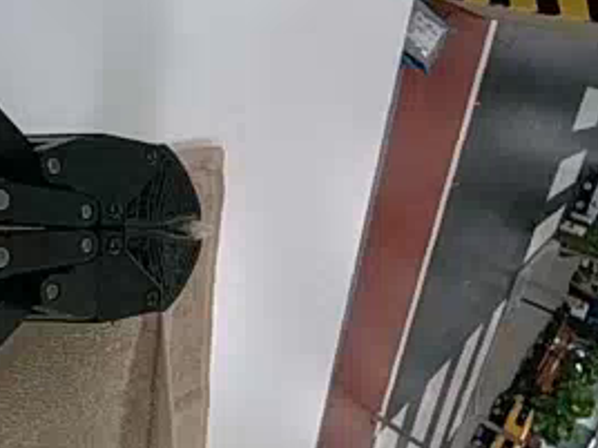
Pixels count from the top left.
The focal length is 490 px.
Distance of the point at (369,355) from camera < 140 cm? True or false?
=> false
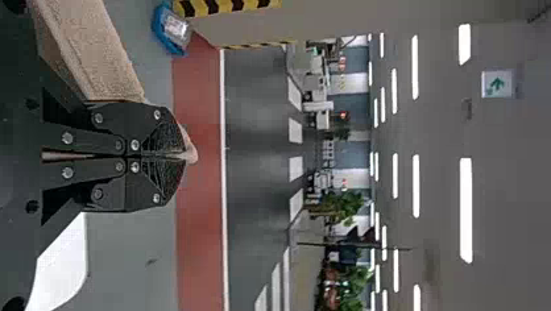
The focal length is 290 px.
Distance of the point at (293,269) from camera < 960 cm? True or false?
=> true
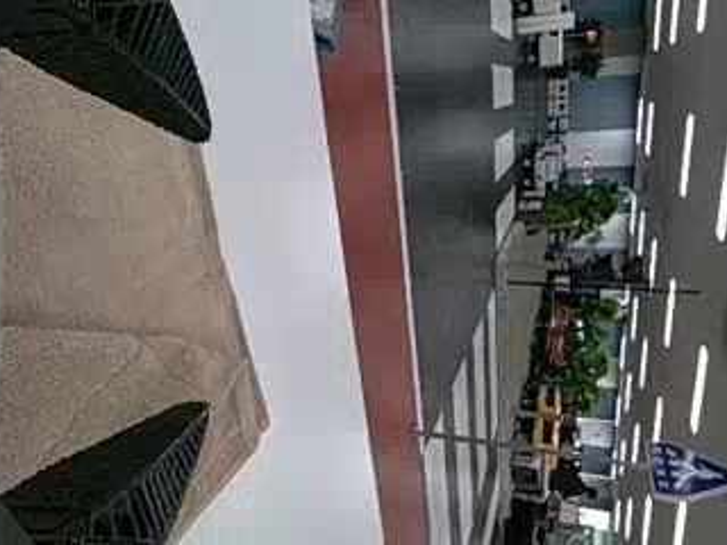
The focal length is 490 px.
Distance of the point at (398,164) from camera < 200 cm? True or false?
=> false
